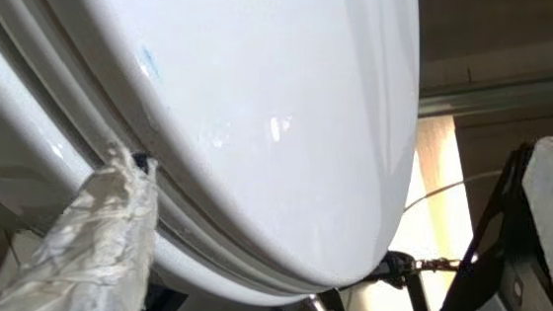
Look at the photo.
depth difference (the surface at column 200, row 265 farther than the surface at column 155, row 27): 0.06 metres
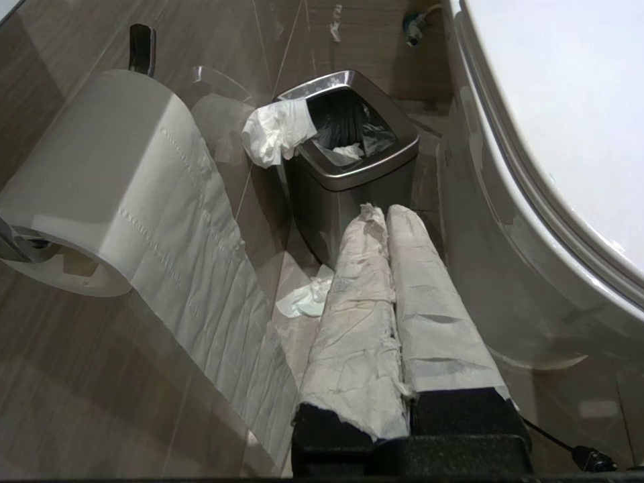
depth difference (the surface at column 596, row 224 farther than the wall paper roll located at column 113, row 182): 0.16 metres
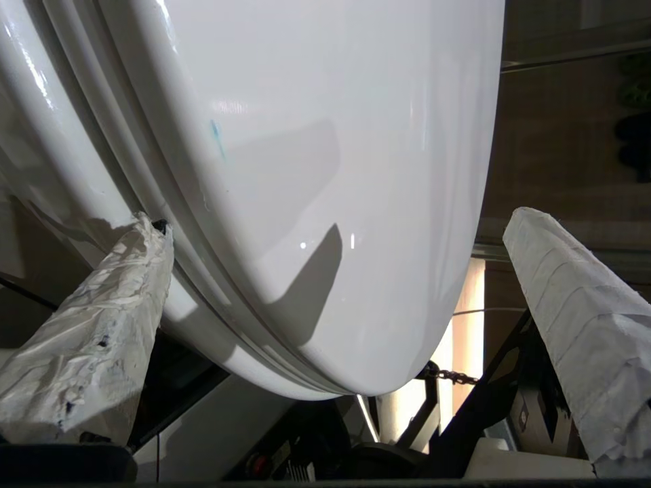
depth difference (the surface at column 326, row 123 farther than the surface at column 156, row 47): 0.05 metres
